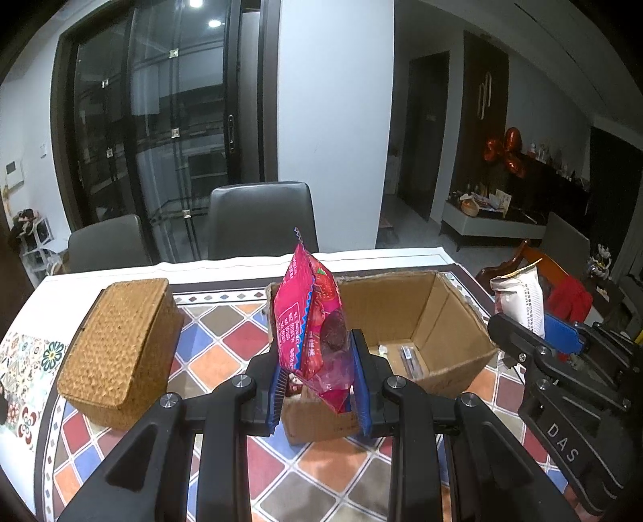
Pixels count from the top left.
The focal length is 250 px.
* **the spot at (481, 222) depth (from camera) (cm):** 194.9
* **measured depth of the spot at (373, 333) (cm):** 36.3
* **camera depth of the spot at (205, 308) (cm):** 45.9
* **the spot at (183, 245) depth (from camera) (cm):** 149.4
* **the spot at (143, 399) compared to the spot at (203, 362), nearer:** spot at (143, 399)
